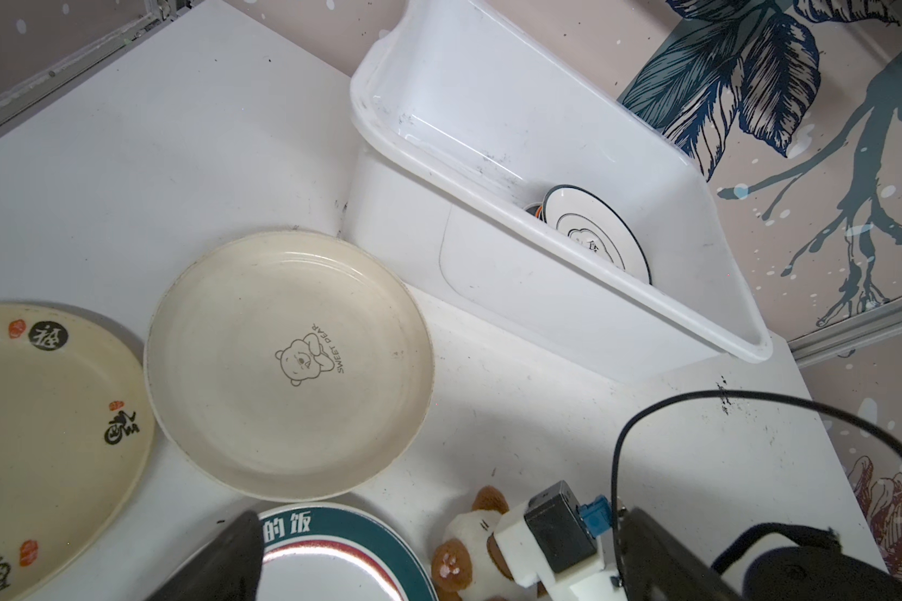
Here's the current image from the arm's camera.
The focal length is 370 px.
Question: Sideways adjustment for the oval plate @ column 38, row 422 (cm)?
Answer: 22.2 centimeters to the left

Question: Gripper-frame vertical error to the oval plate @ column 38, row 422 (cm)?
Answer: 5.2 centimeters down

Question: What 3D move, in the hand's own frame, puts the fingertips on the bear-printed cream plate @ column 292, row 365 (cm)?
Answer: 11.0 centimeters to the left, 6.8 centimeters down, 17.5 centimeters forward

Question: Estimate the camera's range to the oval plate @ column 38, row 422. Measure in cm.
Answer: approximately 20.3 centimeters

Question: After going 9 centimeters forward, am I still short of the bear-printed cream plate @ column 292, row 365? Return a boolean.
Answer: true

